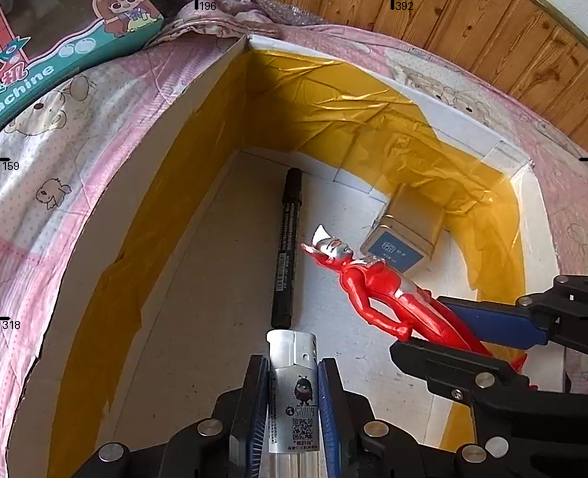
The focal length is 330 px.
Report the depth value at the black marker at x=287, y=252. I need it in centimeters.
About 23.6cm
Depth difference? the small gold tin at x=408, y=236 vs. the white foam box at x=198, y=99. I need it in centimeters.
About 5.3cm
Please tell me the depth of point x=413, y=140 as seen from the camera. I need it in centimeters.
About 22.4cm
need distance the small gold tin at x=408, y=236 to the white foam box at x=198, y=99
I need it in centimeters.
About 16.4cm
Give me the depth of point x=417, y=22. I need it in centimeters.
About 41.7cm
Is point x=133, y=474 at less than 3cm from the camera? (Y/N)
N
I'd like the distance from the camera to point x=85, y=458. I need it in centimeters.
About 12.4cm
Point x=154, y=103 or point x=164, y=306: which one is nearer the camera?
Point x=164, y=306
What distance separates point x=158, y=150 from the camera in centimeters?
About 14.8cm
